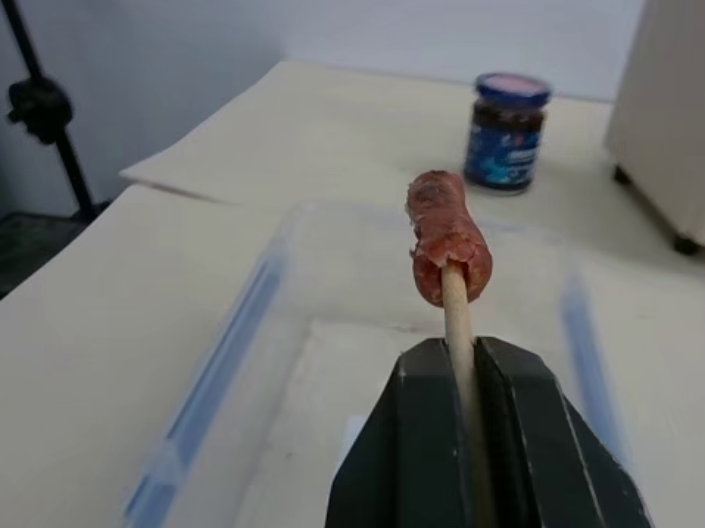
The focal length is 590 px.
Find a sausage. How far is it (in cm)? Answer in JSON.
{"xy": [446, 240], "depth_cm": 12.8}
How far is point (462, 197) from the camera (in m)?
0.162
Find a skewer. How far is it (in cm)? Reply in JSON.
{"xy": [458, 314], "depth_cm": 10.8}
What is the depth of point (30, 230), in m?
0.769
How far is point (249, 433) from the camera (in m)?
0.240
